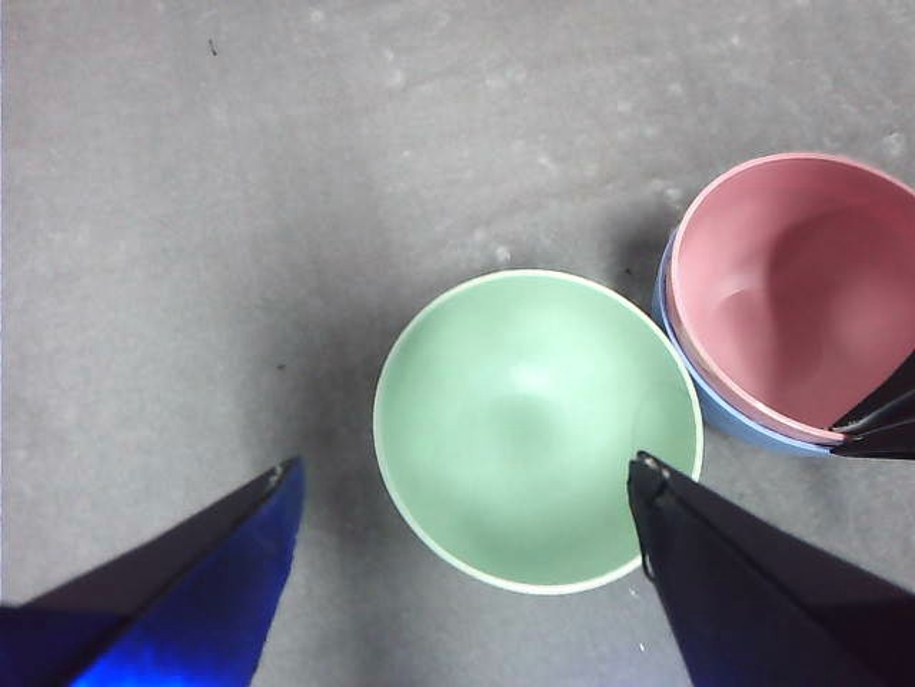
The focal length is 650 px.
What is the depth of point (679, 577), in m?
0.109
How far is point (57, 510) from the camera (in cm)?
34.8
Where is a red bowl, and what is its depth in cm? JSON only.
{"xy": [787, 294], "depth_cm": 39.3}
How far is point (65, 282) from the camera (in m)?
0.400
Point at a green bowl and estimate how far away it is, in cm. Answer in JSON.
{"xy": [536, 431], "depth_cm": 36.2}
